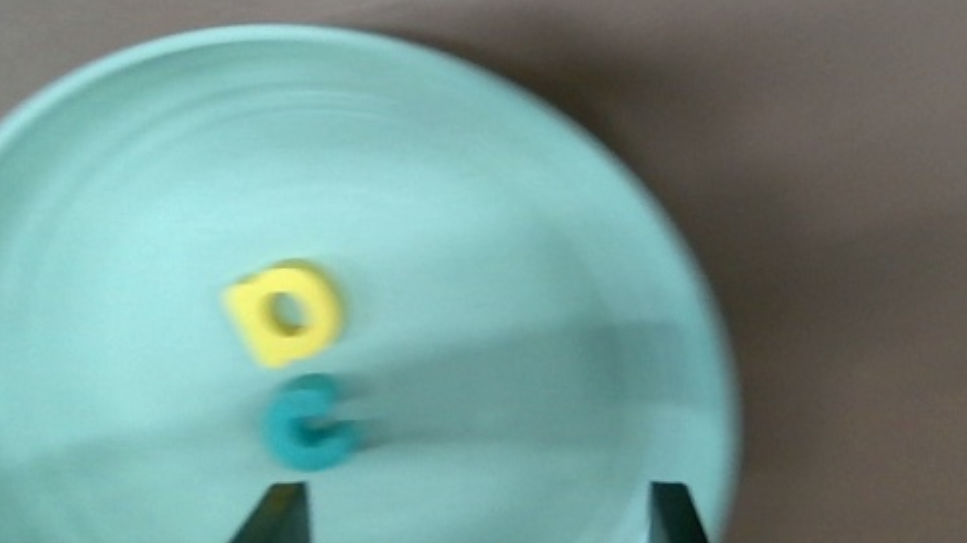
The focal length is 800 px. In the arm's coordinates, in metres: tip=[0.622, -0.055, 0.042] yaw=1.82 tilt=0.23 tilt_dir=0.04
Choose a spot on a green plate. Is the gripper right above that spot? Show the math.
Green plate: at (529, 369)
Going straight down, the gripper lands at: (496, 404)
Gap right in the picture ≈ 0.009 m
Gap up in the picture ≈ 0.010 m
Picture right, in the arm's axes = (cos(yaw), sin(yaw)) = (cos(1.82), sin(1.82)) = (-0.247, 0.969)
Picture up, in the arm's axes = (-sin(yaw), cos(yaw)) = (-0.969, -0.247)
Move = gap right × picture right + gap up × picture up = 0.009 × (-0.247, 0.969) + 0.010 × (-0.969, -0.247) = (-0.012, 0.006) m
New position = tip + move = (0.622, -0.055) + (-0.012, 0.006) = (0.610, -0.049) m
Length of the move = √((-0.012)² + 0.006²) = 0.013 m
Lined up (within 0.02 m)? 0.013 < 0.02, so yes
